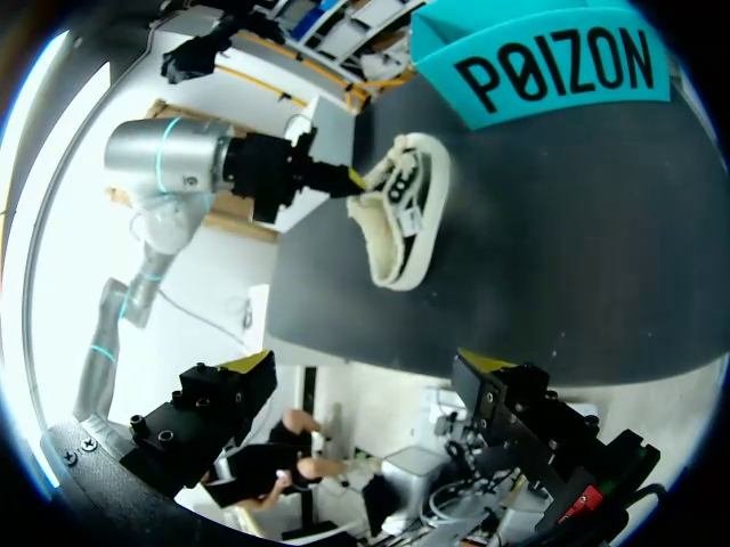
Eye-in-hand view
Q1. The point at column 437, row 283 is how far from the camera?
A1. 323 millimeters

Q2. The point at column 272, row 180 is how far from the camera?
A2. 229 millimeters

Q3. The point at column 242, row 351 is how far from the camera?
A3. 1431 millimeters

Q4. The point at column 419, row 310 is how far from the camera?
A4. 335 millimeters

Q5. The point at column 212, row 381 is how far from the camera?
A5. 63 millimeters

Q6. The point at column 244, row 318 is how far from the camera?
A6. 1466 millimeters

